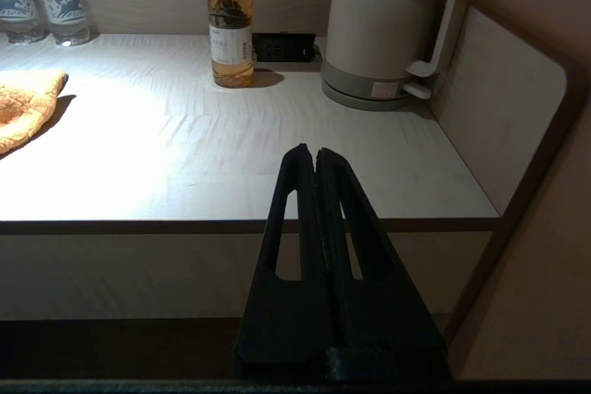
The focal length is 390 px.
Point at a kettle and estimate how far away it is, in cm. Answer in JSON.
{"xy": [383, 5], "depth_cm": 47.5}
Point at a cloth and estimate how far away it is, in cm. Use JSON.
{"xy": [11, 96], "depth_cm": 46.5}
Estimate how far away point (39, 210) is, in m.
0.377
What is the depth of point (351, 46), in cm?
51.8
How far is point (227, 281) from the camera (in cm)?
43.4
